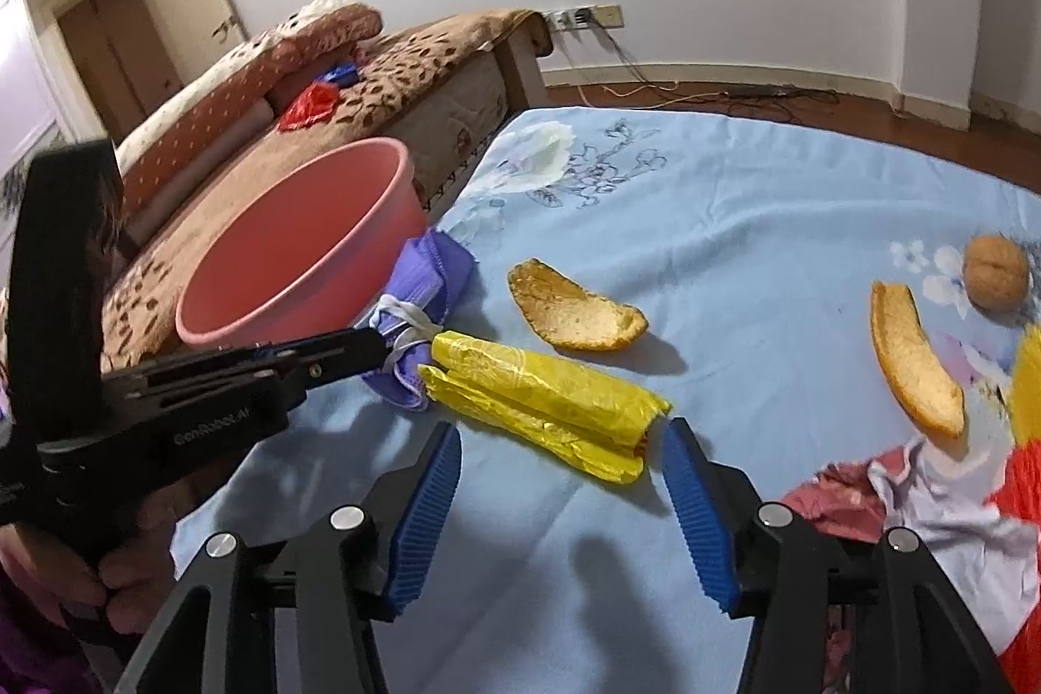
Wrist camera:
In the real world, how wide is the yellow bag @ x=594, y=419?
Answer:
33 millimeters.
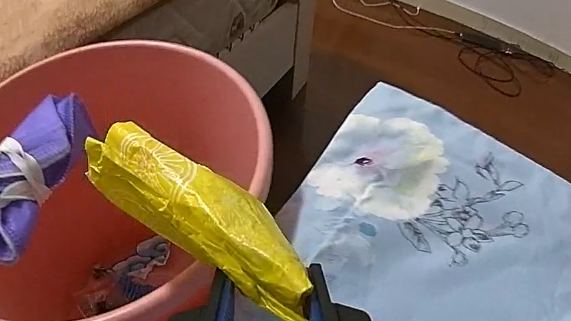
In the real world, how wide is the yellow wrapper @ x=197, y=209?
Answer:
26 millimeters.
